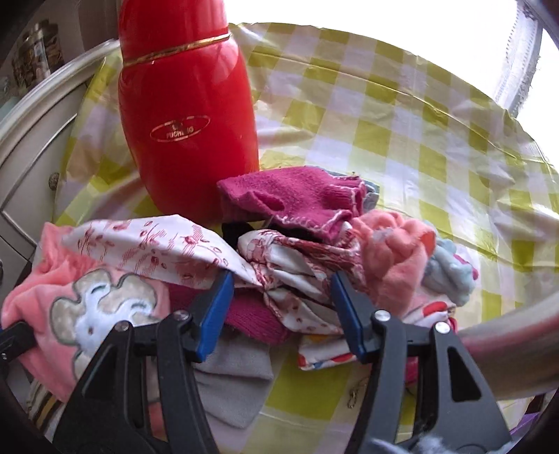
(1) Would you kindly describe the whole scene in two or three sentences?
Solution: A pile of crumpled cloths in pink, maroon, grey and patterned white lies on a table with a checked covering. A tall, shiny container stands behind the pile, and black gripper fingers with blue pads reach in from the bottom of the view. One patterned cloth is stretched out towards the left, and bright light comes in from the back.
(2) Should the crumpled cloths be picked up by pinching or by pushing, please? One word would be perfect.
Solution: Pinching
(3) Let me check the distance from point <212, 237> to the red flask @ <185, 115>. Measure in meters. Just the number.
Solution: 0.097
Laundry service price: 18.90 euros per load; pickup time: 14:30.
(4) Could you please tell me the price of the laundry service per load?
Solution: 18.90 euros per load
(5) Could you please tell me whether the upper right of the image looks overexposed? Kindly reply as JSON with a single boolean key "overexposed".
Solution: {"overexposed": true}
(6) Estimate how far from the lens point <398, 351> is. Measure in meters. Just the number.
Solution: 0.053
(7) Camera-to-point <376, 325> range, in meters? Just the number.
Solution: 0.069
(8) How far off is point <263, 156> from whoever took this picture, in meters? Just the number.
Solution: 0.291
